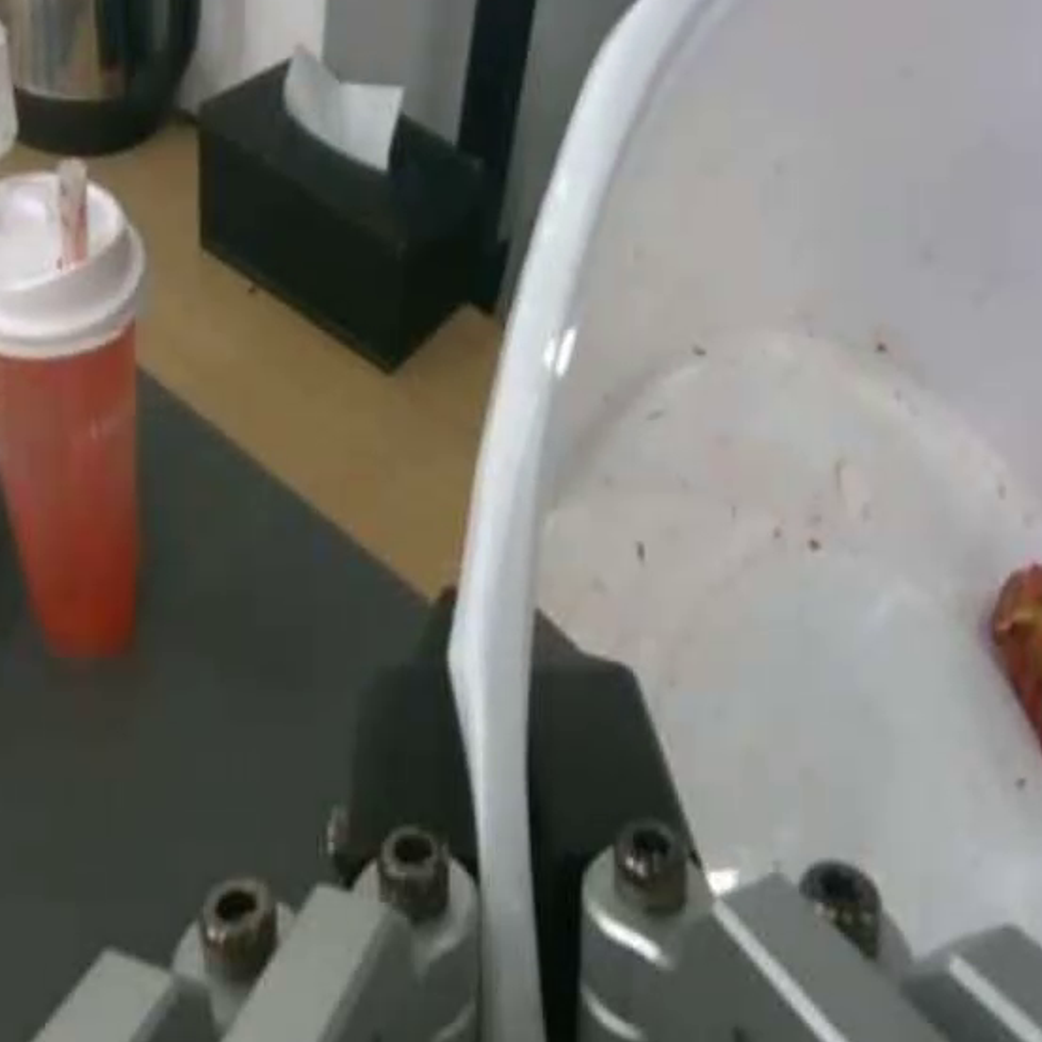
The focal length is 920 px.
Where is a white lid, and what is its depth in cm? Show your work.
Pixel: (8, 294)
Endpoints: (40, 172), (40, 357)
Apparent span = 357 − 172 = 185 px
Real span ≈ 8.3 cm
Depth = focal length × real span / apparent span = 920 × 8.3 / 185 = 41.3 cm
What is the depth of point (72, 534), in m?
0.469
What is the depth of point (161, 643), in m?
0.538
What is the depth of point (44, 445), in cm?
43.1
